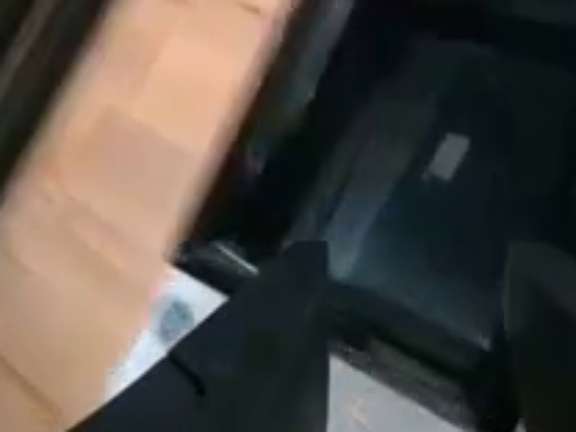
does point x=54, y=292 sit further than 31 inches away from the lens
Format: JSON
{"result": false}
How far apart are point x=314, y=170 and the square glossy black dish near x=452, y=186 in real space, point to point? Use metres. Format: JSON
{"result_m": 0.026}
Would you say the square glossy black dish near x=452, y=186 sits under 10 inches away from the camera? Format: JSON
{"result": true}
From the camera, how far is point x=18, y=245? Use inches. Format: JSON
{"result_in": 17.5}
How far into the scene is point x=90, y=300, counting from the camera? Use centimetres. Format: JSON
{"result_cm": 40.6}
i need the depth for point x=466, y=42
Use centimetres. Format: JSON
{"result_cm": 14.0}
